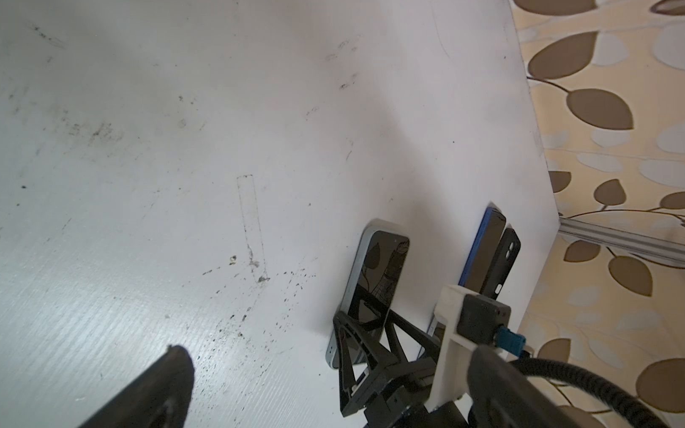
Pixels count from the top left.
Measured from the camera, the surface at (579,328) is 749 millimetres away.
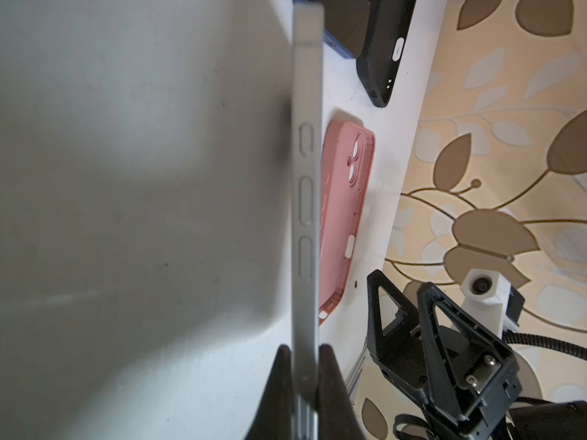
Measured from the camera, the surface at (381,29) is 176 millimetres away.
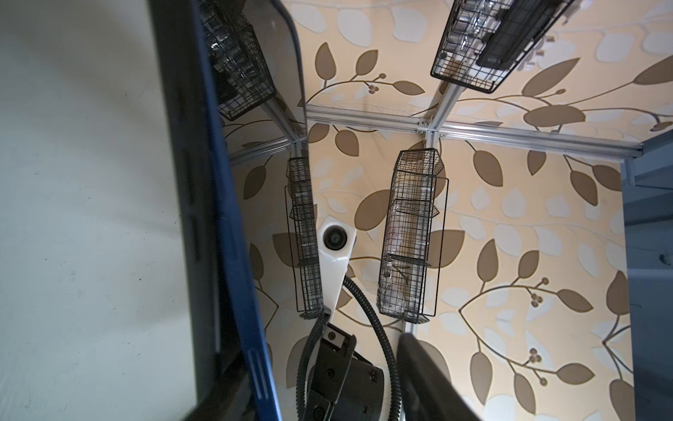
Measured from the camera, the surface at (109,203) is 231 millimetres away.
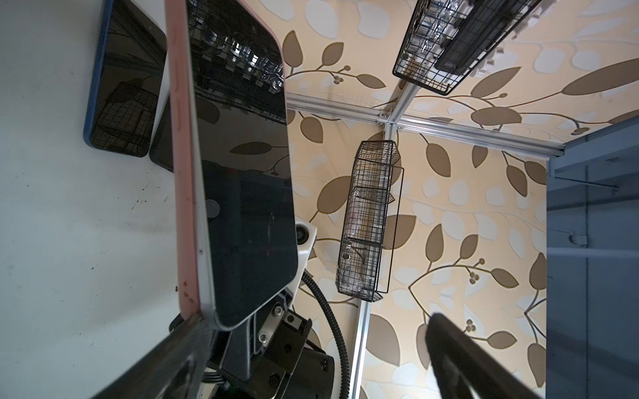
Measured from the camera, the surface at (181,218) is 93 millimetres away.
